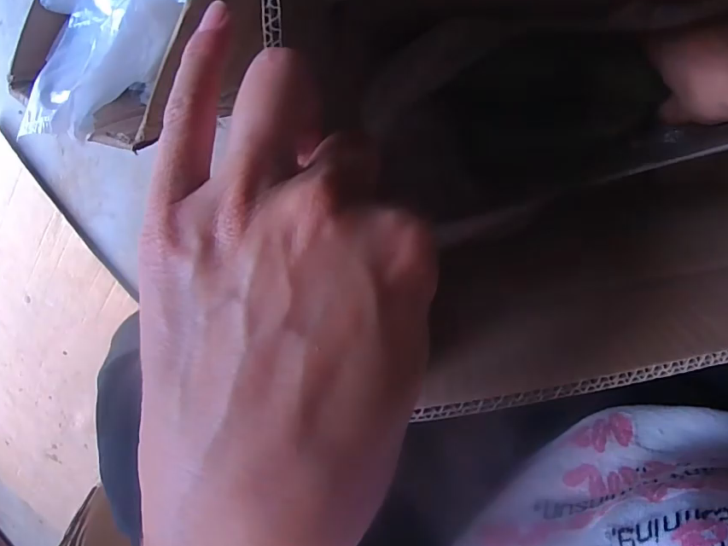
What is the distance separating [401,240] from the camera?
4.75 inches

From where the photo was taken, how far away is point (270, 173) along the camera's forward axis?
4.91 inches

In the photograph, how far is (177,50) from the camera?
0.35 meters

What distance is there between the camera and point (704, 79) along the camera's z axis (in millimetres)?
257

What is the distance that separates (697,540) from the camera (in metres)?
0.16

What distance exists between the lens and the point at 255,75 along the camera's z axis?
12.7 centimetres

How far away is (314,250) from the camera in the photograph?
0.375 feet

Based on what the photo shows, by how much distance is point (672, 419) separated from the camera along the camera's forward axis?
0.29 metres

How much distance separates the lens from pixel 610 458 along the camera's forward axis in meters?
0.28
